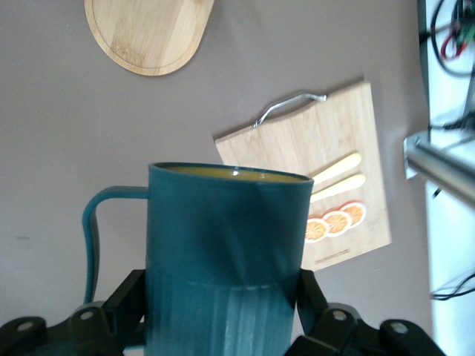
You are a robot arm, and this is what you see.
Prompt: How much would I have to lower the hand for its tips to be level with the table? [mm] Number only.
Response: 299

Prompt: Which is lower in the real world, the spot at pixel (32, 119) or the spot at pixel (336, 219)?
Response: spot at pixel (32, 119)

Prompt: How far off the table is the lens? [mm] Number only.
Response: 415

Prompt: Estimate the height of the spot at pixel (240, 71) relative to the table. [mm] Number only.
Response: 0

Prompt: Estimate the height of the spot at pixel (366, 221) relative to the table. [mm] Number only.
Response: 16

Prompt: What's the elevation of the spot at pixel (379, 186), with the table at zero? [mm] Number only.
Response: 15

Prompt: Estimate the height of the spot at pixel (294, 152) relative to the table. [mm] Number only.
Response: 17

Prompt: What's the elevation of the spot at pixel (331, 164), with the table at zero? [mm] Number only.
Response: 17

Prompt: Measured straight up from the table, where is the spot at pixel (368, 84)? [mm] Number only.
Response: 16

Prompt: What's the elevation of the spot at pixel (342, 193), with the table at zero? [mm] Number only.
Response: 19

